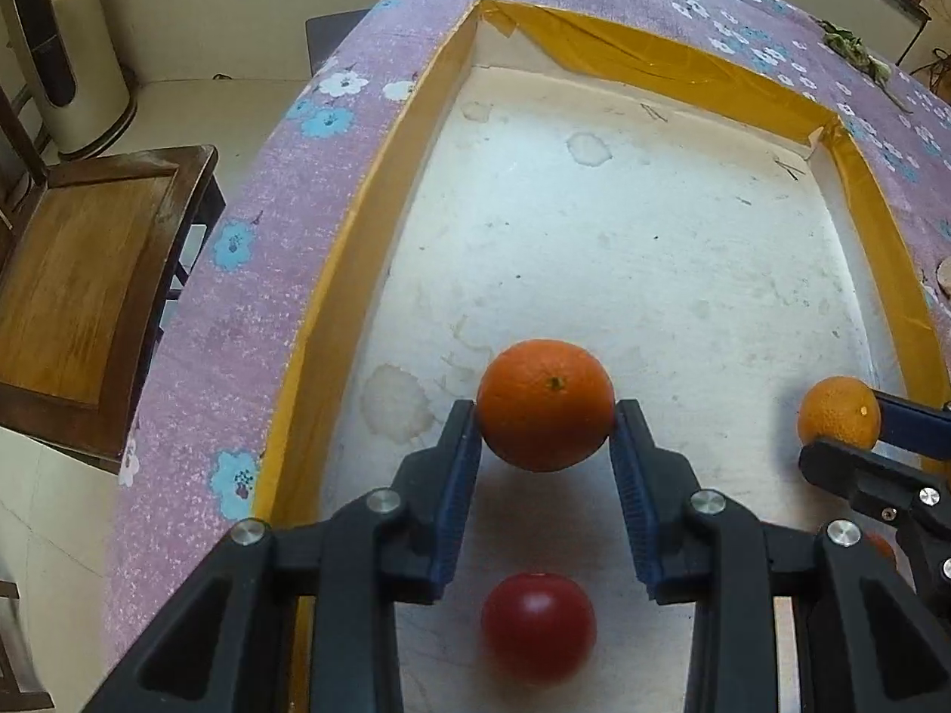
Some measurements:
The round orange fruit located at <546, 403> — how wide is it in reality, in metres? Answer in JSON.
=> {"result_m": 0.034}
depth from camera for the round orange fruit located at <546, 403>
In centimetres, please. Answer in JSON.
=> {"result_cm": 10.3}
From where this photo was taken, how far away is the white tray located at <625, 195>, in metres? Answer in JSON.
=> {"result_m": 0.201}
